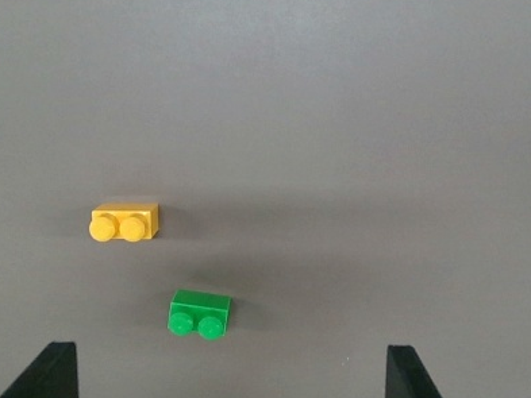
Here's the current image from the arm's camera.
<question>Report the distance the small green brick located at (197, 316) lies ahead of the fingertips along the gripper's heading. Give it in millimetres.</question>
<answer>377mm</answer>
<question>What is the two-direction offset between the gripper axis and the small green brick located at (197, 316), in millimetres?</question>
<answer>64mm left / 139mm down</answer>
